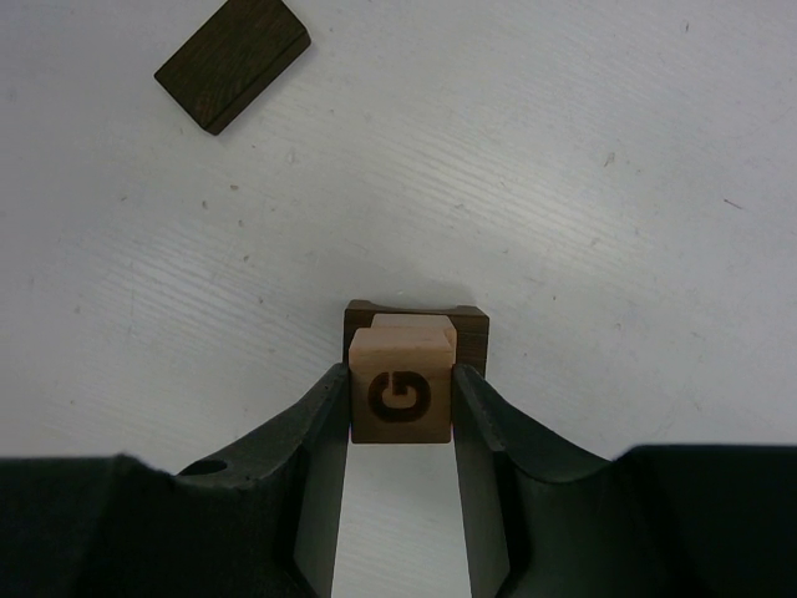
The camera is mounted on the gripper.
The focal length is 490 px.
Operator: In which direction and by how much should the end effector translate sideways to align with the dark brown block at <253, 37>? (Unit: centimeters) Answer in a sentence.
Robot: The lateral offset of the dark brown block at <253, 37> from the gripper fingertips is 5.9 centimeters left.
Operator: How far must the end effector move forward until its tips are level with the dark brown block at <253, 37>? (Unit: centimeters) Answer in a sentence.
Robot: Along the tool axis, the dark brown block at <253, 37> sits beyond the tool tip by 11.9 centimeters.
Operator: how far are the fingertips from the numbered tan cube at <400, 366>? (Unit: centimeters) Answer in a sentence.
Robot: The gap from the gripper tips to the numbered tan cube at <400, 366> is around 0.9 centimeters.
